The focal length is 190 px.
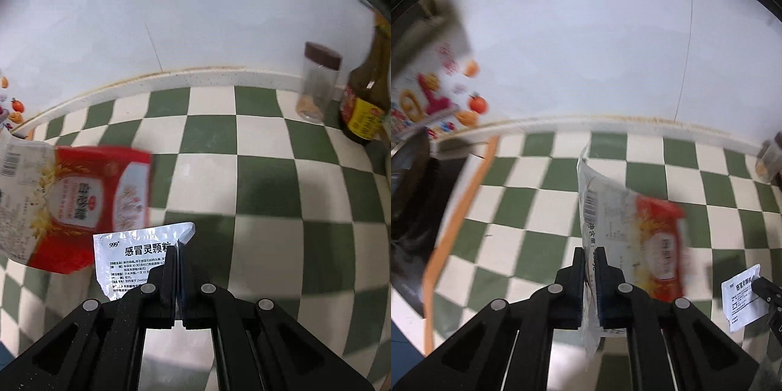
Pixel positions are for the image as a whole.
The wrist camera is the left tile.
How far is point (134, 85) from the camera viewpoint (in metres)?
0.274

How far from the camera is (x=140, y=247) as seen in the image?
0.383 ft

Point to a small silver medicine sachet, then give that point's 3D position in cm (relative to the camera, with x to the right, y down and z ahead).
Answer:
(134, 256), at (-4.1, 4.1, 11.5)

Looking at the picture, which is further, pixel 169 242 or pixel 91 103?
pixel 91 103

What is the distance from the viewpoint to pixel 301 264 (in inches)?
5.50

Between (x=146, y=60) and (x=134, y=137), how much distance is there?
0.144 m

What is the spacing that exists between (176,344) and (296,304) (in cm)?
11.0

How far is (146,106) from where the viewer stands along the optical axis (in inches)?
10.57

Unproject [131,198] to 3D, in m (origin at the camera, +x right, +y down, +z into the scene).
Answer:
(-0.065, 0.003, 0.184)

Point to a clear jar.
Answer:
[317,84]

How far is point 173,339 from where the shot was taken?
122mm

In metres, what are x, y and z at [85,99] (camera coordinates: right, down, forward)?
(-0.219, -0.200, 0.294)

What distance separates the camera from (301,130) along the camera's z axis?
0.210 metres

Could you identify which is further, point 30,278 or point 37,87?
point 37,87

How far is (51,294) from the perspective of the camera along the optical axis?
14.7 centimetres

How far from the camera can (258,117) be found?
0.740ft

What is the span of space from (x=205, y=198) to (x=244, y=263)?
2.85 inches

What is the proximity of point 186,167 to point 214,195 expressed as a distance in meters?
0.045

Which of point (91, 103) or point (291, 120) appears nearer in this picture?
point (291, 120)

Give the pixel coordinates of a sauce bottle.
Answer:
(365, 101)
